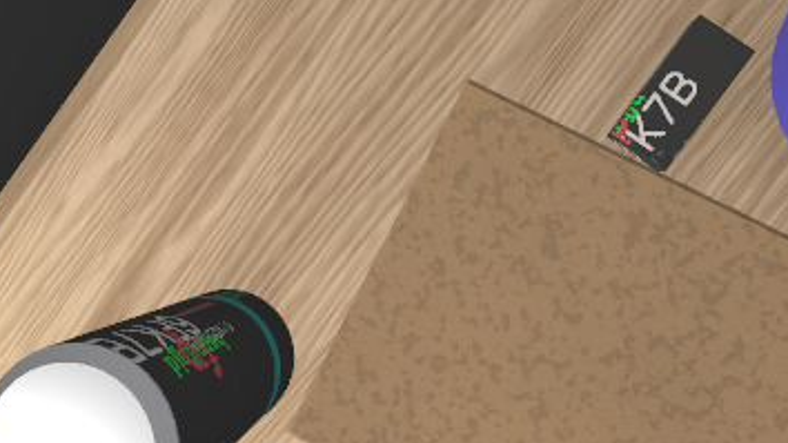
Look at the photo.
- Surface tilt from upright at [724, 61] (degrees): 90
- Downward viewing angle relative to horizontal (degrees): 84
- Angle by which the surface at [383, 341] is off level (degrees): 0
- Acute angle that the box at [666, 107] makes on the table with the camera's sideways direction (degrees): 54
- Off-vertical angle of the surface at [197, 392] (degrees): 0
